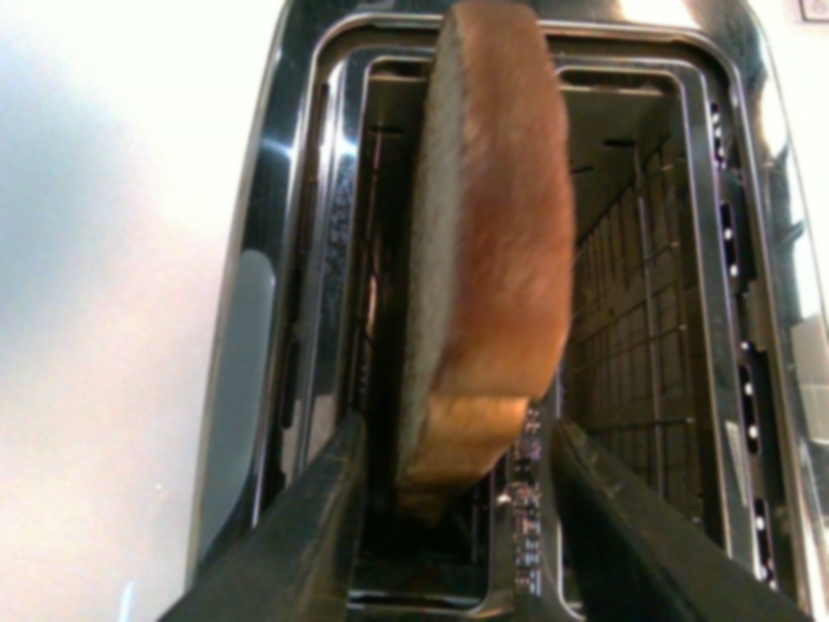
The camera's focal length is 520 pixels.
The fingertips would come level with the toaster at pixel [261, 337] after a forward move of 2.9 centimeters.
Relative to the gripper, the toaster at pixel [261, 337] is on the left.
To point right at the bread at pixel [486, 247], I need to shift 0.1 centimeters right and 4.4 centimeters up.
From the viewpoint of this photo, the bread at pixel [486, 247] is 6.6 centimeters away.
